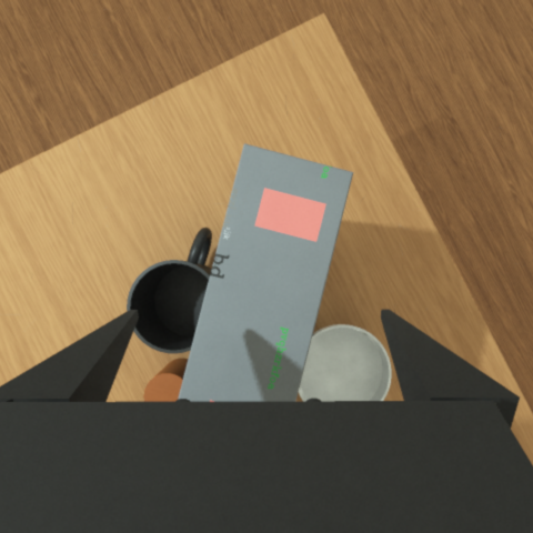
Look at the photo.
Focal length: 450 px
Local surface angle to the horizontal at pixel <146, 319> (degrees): 90°
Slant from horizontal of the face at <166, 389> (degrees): 0°
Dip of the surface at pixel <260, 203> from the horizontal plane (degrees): 0°
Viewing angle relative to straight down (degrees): 1°
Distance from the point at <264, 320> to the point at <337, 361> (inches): 10.6 inches
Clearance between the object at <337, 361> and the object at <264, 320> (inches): 0.9 inches
